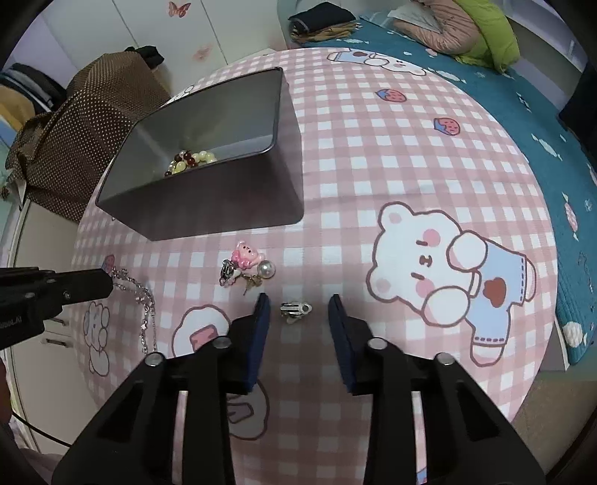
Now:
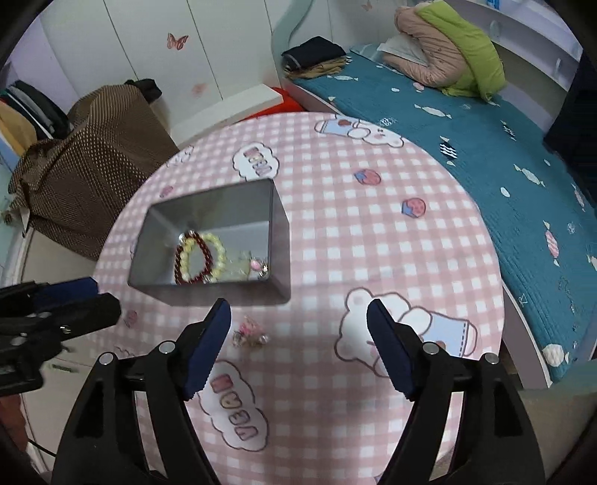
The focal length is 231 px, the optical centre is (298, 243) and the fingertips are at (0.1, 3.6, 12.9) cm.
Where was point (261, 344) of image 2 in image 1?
[261, 278]
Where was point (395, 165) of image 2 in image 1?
[420, 88]
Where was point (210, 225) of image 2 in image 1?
[205, 147]
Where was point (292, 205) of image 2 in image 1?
[305, 118]
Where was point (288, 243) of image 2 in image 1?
[300, 153]
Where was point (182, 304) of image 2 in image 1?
[165, 237]
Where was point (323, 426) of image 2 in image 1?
[348, 404]
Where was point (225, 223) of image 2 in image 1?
[222, 142]
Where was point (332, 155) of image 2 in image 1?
[348, 76]
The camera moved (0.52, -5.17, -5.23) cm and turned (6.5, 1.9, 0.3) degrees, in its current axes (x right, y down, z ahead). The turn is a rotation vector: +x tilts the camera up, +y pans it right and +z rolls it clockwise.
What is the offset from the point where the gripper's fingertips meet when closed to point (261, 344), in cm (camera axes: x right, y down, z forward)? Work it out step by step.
Match in image 1: (261, 278)
Lens distortion: too large to triangulate
Estimated depth ~ 19.1 cm
Right of the camera ~ -3.3 cm
Down from the camera ~ 9.0 cm
Offset = (right, down, depth) - fingertips = (-3.3, 9.0, 19.1) - (0.1, 3.6, 12.9) = (-3.4, 5.4, 6.2) cm
Would the fingertips close on that exact spot? no
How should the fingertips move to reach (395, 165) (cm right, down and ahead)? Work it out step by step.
Match in image 1: (420, 88)
Lens distortion: too large to triangulate
Estimated depth ~ 26.3 cm
Right of the camera ~ 12.4 cm
Down from the camera ~ -9.9 cm
Offset = (right, down, depth) - fingertips = (12.4, -9.9, 26.3) - (0.1, 3.6, 12.9) = (12.3, -13.5, 13.4) cm
Would the fingertips close on that exact spot? no
